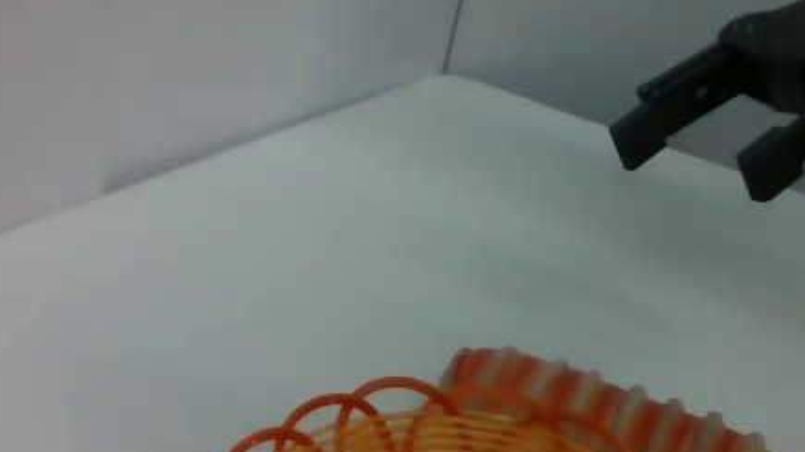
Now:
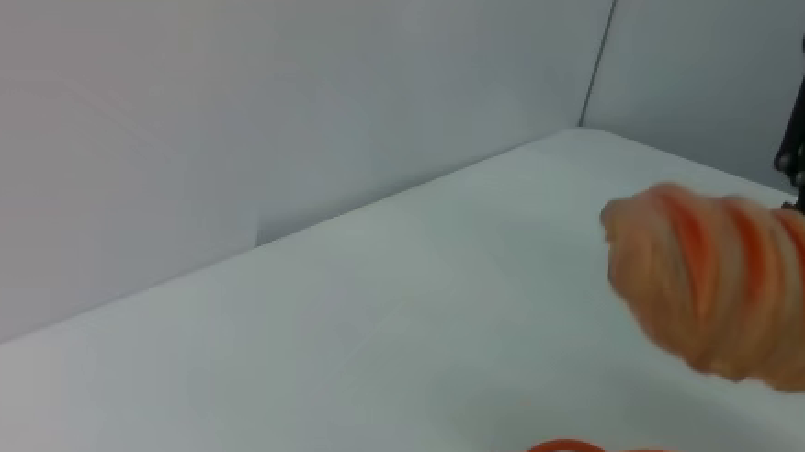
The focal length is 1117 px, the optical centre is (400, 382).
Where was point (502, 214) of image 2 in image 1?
[361, 161]
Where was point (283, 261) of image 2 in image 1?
[133, 211]
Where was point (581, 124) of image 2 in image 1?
[444, 71]
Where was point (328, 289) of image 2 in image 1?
[179, 238]
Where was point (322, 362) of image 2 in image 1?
[170, 311]
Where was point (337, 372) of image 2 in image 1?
[184, 320]
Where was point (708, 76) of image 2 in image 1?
[565, 23]
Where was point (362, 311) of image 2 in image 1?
[214, 259]
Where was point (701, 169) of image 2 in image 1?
[561, 116]
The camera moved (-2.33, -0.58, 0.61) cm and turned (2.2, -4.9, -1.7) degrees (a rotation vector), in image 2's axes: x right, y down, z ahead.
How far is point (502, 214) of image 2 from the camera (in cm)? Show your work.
In image 1: (361, 161)
Lens distortion: small
Without the rotation = (361, 161) rotated by (-2.2, 4.9, 1.7) degrees = (462, 205)
Shift in x = 462 - 502 = -40 px
Pixels from centre = 462 - 400 = 62 px
Depth = (focal length · move right - pixels from centre · move ahead) / shift = (1117 · (-2.33) - 62 · 0.61) / (-40) = (-2602.61 - 37.82) / (-40) = -2640.43 / (-40) = 66.0 cm
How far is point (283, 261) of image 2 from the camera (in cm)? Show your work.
In image 1: (133, 211)
Lens distortion: small
Without the rotation = (133, 211) rotated by (-2.2, 4.9, 1.7) degrees = (238, 251)
Shift in x = 238 - 283 = -45 px
Pixels from centre = 238 - 400 = -162 px
Depth = (focal length · move right - pixels from centre · move ahead) / shift = (1117 · (-2.33) - (-162) · 0.61) / (-45) = (-2602.61 - (-98.82)) / (-45) = -2503.79 / (-45) = 55.6 cm
